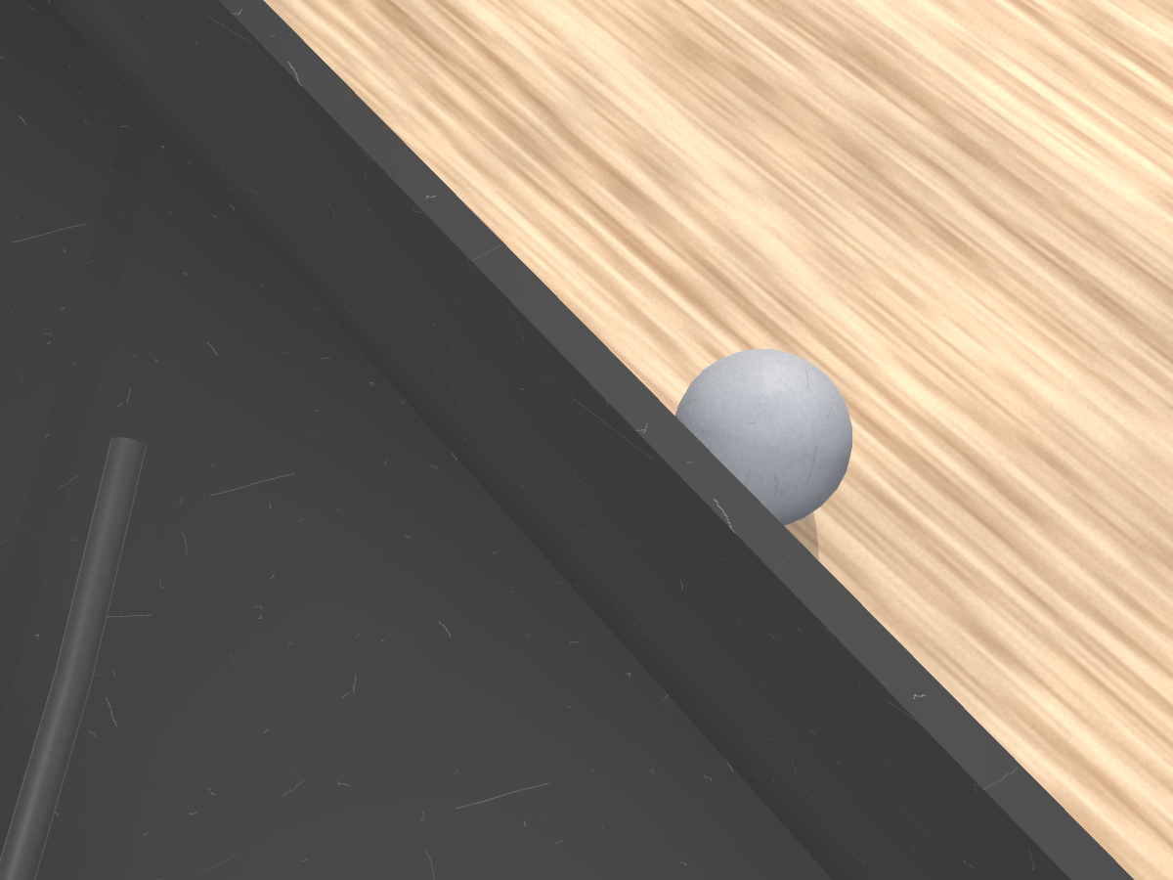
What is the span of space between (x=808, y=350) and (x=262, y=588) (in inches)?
4.79

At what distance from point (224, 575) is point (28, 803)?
64mm

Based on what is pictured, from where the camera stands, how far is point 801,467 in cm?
25.5

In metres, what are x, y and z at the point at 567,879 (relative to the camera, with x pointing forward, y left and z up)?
(0.253, 0.003, -0.078)

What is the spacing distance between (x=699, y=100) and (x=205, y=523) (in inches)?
5.72

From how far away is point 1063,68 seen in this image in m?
0.321

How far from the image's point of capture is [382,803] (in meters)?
0.262

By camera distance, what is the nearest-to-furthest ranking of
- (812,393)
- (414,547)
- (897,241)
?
(812,393) < (414,547) < (897,241)

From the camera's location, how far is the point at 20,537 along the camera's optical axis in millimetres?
291

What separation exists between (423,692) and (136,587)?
2.50 inches

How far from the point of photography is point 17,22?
349mm

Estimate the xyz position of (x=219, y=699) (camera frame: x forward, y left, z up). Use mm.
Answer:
(273, 71, -50)

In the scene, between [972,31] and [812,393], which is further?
[972,31]

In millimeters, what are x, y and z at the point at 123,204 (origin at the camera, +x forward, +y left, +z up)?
(323, 106, 54)

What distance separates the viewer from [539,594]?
0.276m

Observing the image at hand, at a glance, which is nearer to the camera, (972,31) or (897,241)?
(897,241)

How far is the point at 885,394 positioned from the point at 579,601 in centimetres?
7.6

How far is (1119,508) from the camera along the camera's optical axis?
27.7 cm

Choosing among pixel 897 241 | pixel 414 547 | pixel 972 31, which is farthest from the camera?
pixel 972 31

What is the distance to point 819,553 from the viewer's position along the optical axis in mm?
278

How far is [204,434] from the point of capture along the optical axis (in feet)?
0.974

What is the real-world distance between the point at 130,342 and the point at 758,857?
170 mm
